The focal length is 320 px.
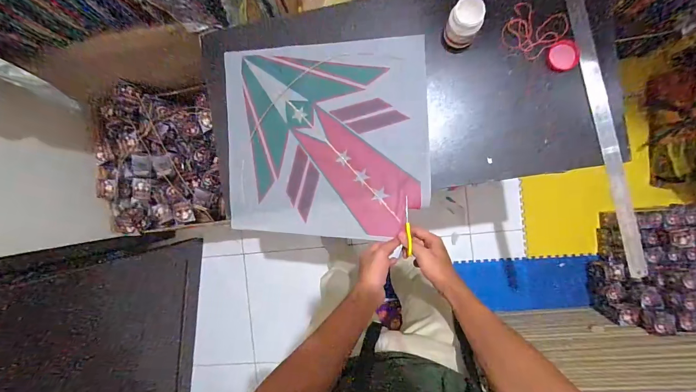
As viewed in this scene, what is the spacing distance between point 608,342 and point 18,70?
1785 millimetres

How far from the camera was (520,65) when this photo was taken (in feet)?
1.978

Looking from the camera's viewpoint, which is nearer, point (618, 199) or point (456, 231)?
point (618, 199)

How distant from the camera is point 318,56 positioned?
0.657 m

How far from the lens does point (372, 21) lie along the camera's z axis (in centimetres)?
81.0

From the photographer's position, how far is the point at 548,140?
0.606 m

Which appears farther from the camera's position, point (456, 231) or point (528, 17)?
point (456, 231)

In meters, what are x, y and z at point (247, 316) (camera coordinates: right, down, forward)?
(-0.459, 0.552, 1.450)

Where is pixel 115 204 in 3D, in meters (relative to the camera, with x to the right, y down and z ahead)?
(-0.759, 0.028, 1.036)

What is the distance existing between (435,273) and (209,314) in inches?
51.66

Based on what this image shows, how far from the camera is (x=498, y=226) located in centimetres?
130.5

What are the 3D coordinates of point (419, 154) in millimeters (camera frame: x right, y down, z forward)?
(141, -80, 621)

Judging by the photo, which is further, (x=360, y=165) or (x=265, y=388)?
(x=360, y=165)

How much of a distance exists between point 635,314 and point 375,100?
3.774 feet

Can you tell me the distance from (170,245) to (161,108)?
0.685 m

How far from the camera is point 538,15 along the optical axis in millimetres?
593

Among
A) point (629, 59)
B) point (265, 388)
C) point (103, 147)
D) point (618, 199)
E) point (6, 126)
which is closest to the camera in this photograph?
point (265, 388)

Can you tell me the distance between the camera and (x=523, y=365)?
386mm

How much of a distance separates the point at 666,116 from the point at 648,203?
34.7cm

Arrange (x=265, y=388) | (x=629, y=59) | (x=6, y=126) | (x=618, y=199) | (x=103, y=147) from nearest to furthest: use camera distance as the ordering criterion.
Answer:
(x=265, y=388)
(x=618, y=199)
(x=6, y=126)
(x=103, y=147)
(x=629, y=59)

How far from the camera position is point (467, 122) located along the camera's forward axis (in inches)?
24.19

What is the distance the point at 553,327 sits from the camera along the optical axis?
113.9 cm

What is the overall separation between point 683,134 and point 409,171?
1.147 meters
